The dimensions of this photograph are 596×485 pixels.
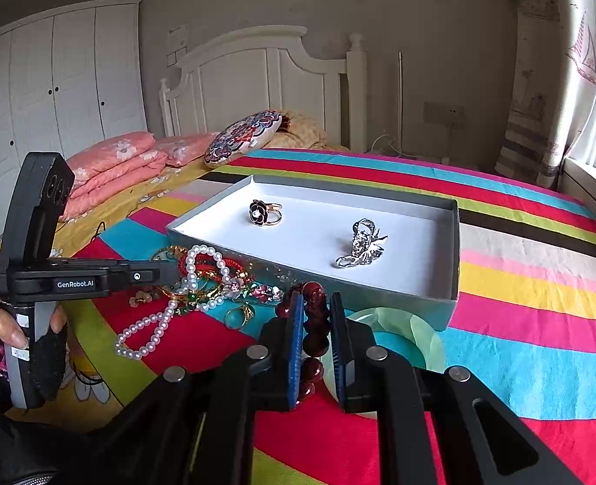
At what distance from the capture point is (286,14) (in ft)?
3.278

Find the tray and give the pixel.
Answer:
(452, 253)

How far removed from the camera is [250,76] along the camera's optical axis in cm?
125.9

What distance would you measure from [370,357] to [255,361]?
34mm

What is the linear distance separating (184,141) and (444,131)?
1450 mm

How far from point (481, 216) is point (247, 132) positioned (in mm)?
897

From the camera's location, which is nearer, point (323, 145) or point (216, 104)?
point (323, 145)

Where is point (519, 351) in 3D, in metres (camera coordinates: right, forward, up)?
(0.162, 0.134, -0.083)

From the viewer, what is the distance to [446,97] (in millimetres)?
880

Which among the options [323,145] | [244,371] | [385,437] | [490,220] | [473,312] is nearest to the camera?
[385,437]

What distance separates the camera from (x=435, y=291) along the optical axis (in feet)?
0.655

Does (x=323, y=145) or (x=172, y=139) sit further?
(x=172, y=139)

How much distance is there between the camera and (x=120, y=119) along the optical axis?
1770 mm

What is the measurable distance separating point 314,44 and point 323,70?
0.160 meters

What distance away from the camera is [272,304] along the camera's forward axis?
212 millimetres

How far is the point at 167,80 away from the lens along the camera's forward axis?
1631mm

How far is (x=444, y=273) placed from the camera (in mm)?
214

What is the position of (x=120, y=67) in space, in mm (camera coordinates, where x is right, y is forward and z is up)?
(-1568, 1549, 1482)
